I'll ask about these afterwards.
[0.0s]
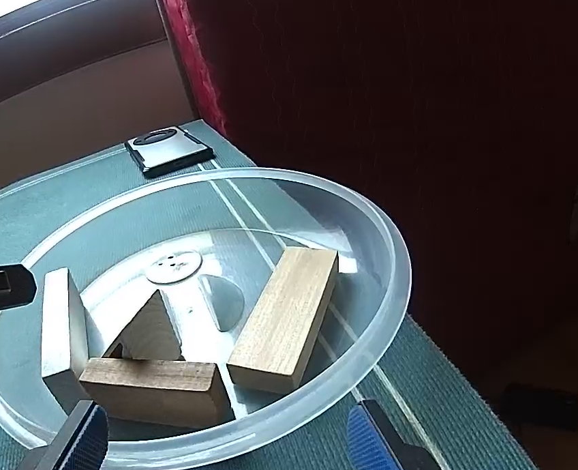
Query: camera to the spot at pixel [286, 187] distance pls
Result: About 287 millimeters
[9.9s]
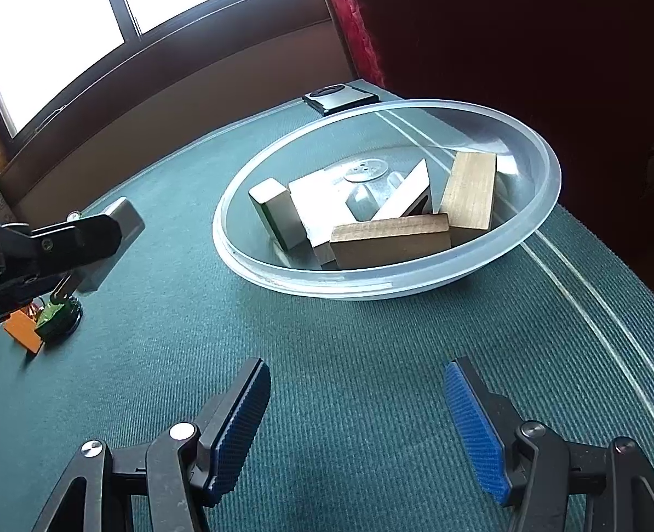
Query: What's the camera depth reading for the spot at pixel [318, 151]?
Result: About 291 millimeters
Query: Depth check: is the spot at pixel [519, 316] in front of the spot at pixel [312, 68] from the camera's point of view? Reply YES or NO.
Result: YES
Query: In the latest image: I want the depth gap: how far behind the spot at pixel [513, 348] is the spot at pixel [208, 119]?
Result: About 551 millimeters
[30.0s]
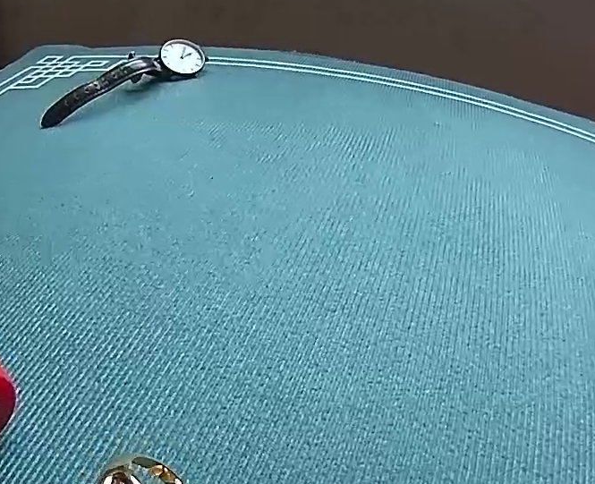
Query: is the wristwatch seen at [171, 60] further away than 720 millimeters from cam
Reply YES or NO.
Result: NO
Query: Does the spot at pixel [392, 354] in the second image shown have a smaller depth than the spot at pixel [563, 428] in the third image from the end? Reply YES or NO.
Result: YES
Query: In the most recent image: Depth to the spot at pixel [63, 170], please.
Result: About 254 millimeters
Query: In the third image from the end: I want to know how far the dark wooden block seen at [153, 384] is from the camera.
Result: About 147 millimeters
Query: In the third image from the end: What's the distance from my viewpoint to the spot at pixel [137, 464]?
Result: About 111 millimeters
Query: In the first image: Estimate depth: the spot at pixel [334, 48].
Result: About 505 millimeters
